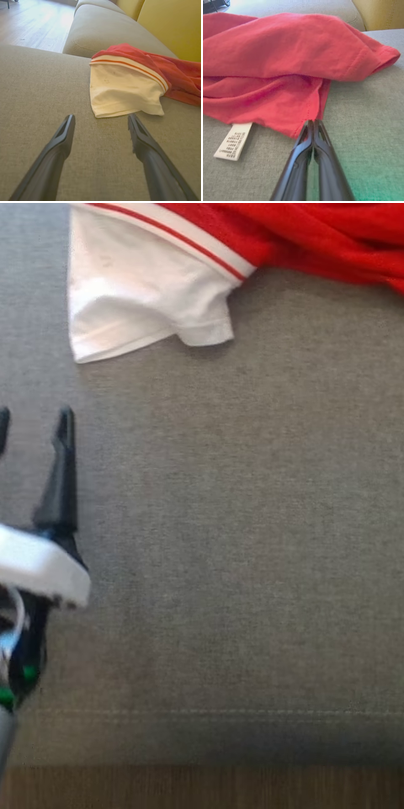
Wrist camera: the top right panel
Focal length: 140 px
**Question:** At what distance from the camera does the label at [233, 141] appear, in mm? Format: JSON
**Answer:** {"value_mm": 133}

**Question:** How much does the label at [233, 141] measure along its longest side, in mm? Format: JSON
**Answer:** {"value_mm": 34}

